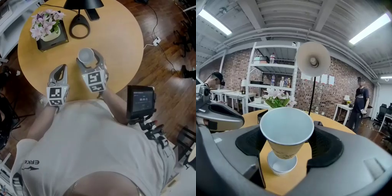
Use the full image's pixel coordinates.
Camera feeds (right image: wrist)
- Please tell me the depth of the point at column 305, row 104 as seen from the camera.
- 170.9 cm
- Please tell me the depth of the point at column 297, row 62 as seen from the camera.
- 23.0 cm
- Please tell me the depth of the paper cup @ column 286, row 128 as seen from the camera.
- 9.9 cm
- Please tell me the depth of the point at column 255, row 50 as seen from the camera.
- 129.7 cm
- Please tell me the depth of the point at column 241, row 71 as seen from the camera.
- 134.9 cm
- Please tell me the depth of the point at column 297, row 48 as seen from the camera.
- 88.7 cm
